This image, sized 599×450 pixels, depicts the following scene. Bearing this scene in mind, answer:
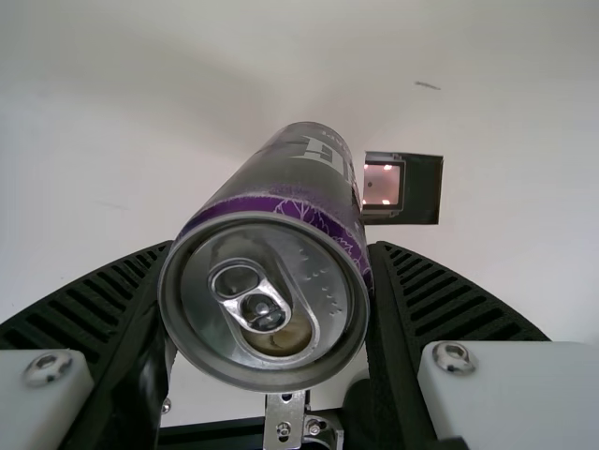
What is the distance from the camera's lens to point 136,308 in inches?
3.54

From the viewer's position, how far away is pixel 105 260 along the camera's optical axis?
26.8cm

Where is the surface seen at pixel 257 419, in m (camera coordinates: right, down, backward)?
(-0.035, 0.169, -0.307)

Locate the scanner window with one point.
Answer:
(385, 187)

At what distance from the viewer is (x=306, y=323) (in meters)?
0.10

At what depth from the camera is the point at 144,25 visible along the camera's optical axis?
25.4 centimetres

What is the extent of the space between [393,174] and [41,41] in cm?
27.1

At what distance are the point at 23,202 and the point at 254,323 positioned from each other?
24.6 cm

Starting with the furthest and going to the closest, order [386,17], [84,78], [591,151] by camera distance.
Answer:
1. [591,151]
2. [386,17]
3. [84,78]

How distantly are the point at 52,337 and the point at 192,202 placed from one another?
203 millimetres

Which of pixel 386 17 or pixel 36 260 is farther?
pixel 386 17

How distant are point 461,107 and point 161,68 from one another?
24.1 cm

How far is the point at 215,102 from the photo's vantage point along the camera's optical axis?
0.883 ft

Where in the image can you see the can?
[265,290]

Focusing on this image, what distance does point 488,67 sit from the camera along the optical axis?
0.31 m

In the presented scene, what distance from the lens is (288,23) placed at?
0.27m

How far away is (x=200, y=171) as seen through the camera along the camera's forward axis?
0.27m

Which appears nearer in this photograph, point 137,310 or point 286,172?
point 137,310

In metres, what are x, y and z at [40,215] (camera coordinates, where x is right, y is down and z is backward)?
(-0.184, -0.003, -0.257)
